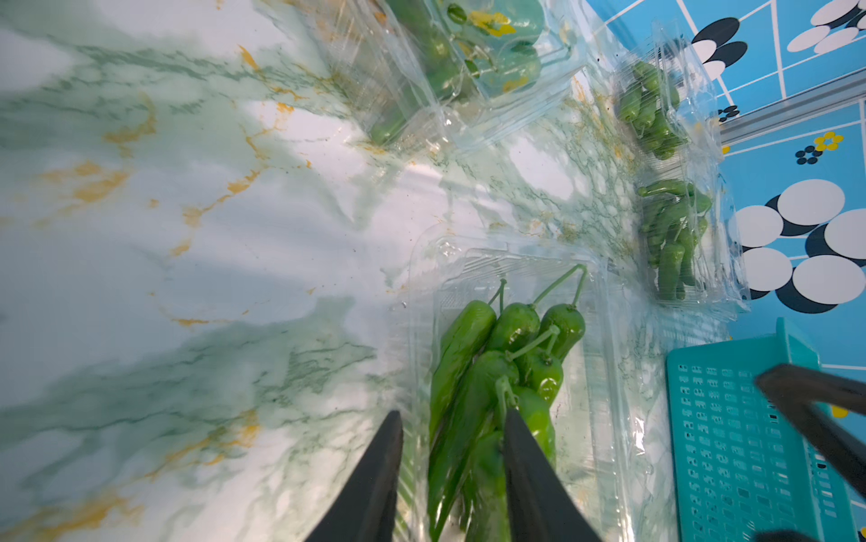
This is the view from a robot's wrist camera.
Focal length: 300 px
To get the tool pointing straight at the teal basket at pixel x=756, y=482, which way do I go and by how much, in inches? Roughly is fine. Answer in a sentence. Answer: To center the teal basket on the tool axis, the gripper moves 11 in to the right and 8 in down.
